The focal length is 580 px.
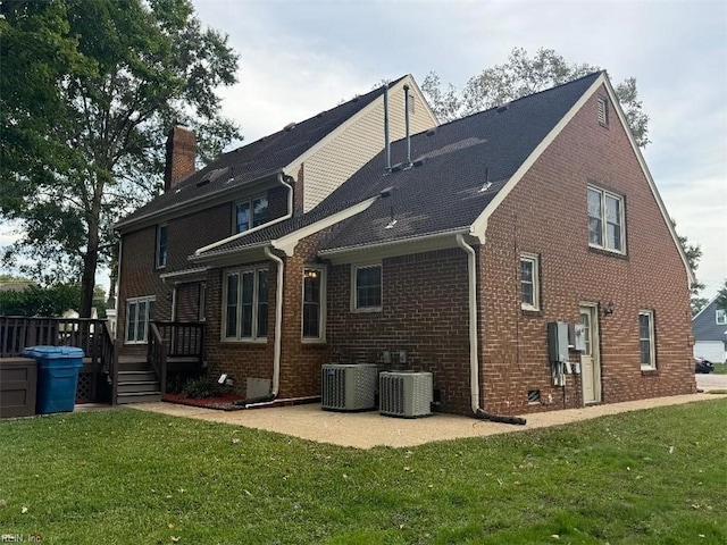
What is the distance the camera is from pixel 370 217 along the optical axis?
13.0m

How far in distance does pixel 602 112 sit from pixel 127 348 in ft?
54.1

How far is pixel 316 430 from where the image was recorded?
833 cm

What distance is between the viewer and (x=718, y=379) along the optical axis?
2572cm

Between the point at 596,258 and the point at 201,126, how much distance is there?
23.0 metres

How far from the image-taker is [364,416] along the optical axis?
10.1m

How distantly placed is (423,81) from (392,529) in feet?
108

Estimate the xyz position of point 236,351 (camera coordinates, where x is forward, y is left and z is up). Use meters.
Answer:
(12.80, 2.79, -1.74)

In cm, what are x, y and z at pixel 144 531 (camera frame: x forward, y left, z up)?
(417, 157, -186)

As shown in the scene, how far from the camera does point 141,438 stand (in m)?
7.52

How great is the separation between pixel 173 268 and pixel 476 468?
14.1 meters

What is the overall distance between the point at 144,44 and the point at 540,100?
31.8 feet

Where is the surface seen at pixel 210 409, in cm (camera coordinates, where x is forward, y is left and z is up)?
(1099, 289, -259)

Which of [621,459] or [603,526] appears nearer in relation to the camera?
[603,526]

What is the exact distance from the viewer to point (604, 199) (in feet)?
45.6

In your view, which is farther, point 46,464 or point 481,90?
point 481,90

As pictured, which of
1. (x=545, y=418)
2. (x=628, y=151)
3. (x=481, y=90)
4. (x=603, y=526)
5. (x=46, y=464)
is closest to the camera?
(x=603, y=526)

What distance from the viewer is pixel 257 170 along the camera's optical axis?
1656 cm

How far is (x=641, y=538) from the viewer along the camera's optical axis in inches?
166

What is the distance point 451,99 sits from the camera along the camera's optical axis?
112 feet

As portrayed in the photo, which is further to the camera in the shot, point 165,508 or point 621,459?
point 621,459

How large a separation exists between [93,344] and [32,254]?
20917 millimetres

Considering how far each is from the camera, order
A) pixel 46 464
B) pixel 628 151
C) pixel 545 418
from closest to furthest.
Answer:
pixel 46 464 < pixel 545 418 < pixel 628 151
